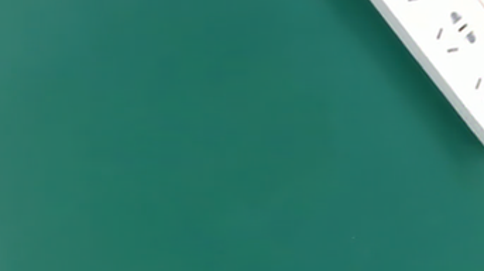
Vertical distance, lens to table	44.4 cm.
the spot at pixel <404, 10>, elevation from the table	2.5 cm.
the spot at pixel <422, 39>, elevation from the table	2.5 cm.
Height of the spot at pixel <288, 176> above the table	0.0 cm.
